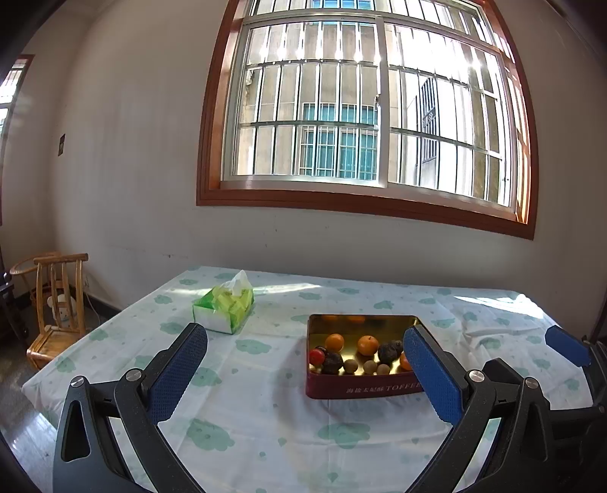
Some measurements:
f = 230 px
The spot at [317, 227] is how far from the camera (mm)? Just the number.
856
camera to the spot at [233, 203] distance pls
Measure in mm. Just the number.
880
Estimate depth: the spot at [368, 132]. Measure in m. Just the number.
0.924
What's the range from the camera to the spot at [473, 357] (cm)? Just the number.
35.8
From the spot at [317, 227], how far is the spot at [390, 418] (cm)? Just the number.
69.3
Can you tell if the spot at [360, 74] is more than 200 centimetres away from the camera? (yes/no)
No
